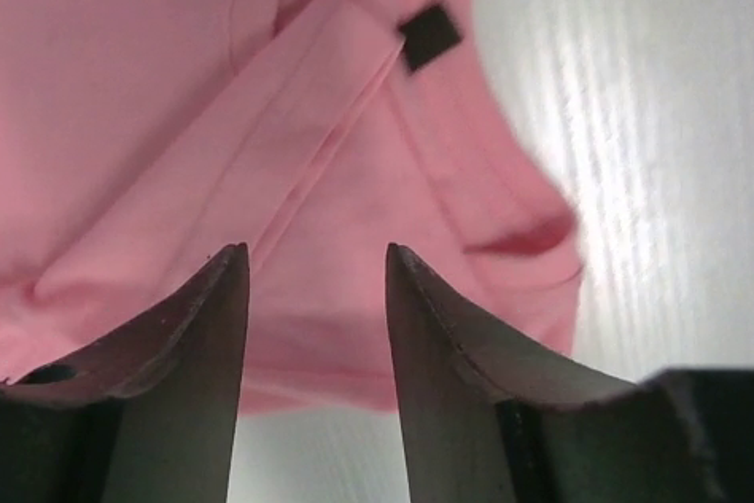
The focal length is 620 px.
Question: In this picture, the dark label located at x=430, y=35 is left of the gripper or right? Tell me briefly.
Answer: Right, I think.

Question: The dark label located at x=430, y=35 — how far ahead of the fingertips along the approach axis? Tell me briefly.
Answer: Something like 0.092 m.

